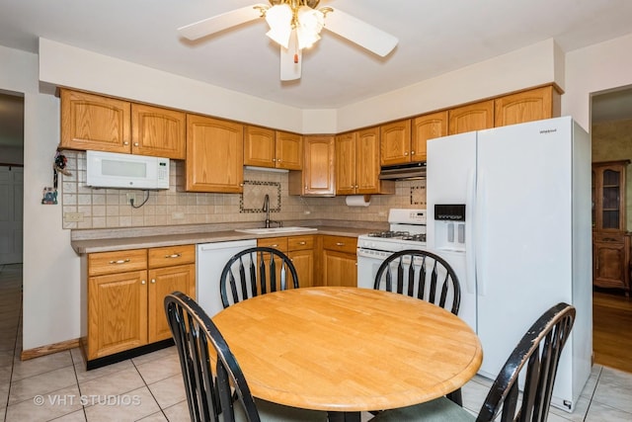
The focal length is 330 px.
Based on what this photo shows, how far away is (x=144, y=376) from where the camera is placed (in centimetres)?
232

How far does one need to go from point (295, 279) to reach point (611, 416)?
6.46ft

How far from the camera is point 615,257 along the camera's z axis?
4520 millimetres

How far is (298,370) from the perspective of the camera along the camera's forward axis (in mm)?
943

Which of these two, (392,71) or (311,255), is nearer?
(392,71)

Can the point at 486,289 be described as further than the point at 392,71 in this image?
No

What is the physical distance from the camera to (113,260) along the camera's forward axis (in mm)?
2424

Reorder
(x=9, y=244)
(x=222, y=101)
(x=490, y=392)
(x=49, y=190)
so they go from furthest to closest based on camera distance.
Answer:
1. (x=9, y=244)
2. (x=222, y=101)
3. (x=49, y=190)
4. (x=490, y=392)

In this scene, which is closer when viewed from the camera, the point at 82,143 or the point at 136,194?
the point at 82,143

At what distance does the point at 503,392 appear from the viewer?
71 cm

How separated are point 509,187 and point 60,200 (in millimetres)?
3417

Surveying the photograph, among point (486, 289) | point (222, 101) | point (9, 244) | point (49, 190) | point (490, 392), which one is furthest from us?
point (9, 244)

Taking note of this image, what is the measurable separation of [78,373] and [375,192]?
3.03m

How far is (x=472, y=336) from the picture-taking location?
1.17 metres

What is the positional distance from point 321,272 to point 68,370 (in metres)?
2.37

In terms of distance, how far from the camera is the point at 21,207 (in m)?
6.71

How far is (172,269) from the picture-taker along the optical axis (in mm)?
2725

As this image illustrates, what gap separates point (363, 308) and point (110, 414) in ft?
5.39

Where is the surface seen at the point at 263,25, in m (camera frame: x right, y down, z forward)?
(-0.35, -1.24, 2.18)

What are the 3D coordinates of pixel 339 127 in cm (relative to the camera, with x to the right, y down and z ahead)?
(28, -102, 400)

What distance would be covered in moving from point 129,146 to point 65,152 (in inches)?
20.8

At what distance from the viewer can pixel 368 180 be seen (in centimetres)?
366

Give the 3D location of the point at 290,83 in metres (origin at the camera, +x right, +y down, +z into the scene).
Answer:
(-0.25, -1.24, 3.18)
